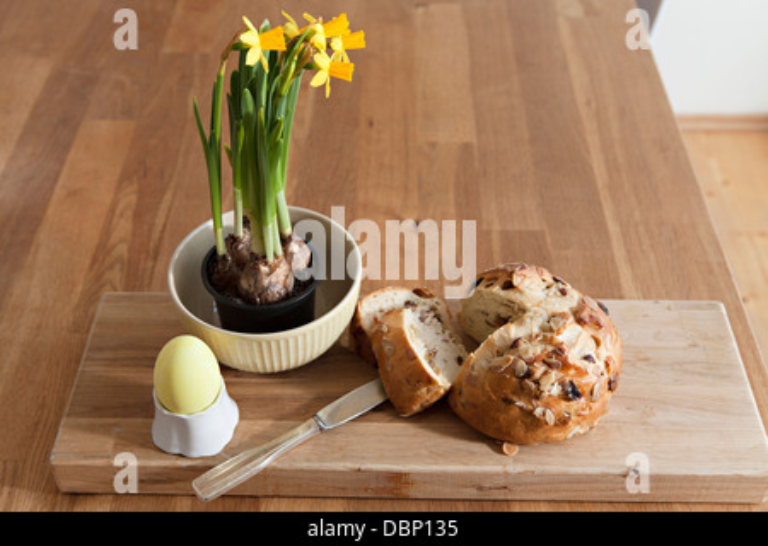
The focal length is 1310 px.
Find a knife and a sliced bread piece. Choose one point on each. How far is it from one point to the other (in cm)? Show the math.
Knife: pixel (289, 441), depth ≈ 86.9 cm
Sliced bread piece: pixel (415, 357), depth ≈ 87.9 cm
Gap across the image ≈ 10.1 cm
Depth gap = 87.9 − 86.9 = 1.0 cm
Total distance = √(gap across the image² + depth gap²) = √(10.1² + 1.0²) = 10.1 cm
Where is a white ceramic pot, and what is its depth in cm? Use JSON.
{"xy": [282, 342], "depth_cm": 87.9}
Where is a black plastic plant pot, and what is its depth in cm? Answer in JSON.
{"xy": [265, 311], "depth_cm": 86.9}
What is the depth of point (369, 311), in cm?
93.4
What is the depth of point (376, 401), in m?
0.89
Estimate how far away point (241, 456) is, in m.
0.87
